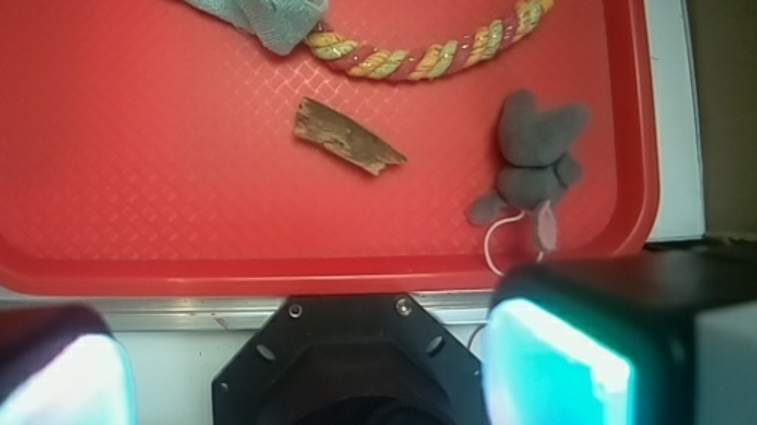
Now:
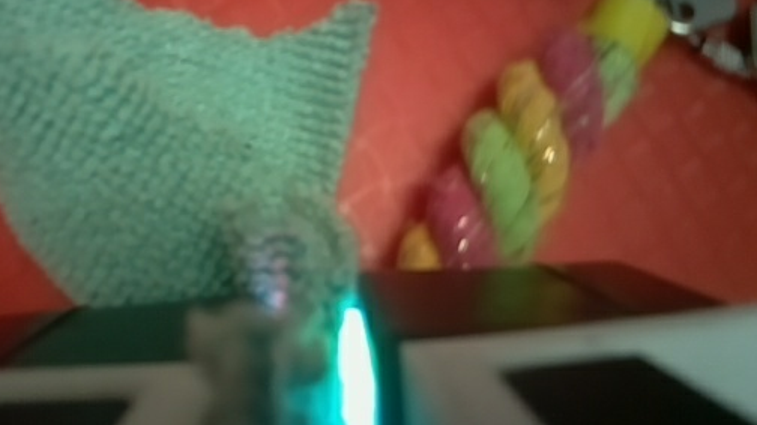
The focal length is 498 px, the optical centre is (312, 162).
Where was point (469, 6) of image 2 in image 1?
out of view
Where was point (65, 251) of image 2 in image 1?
[207, 7]
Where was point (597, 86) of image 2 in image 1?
out of view
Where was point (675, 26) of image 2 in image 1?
out of view
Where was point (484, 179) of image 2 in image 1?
out of view
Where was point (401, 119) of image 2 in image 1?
out of view
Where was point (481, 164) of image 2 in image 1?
out of view
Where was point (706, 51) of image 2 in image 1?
out of view
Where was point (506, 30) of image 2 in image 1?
out of view
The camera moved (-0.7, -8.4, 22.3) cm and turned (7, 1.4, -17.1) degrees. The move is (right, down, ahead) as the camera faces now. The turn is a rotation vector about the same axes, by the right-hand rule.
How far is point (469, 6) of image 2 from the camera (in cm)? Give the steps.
In image 1: out of view, so can't triangulate
Estimated depth ≈ 9.0 cm
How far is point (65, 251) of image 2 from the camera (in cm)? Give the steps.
In image 1: (207, 7)
Lens distortion: small
Corrected for the turn = (207, 7) rotated by (-7, -1.4, 17.1) degrees = (238, 45)
Disparity in y = 45 - 251 = -206 px
Pixels from centre = 45 - 162 = -117 px
Depth = (focal length × move down - pixels from centre × move ahead) / disparity = (498 × (-8.4) - (-117) × 22.3) / (-206) = (-4183.2 - (-2609.1)) / (-206) = -1574.1 / (-206) = 7.6 cm
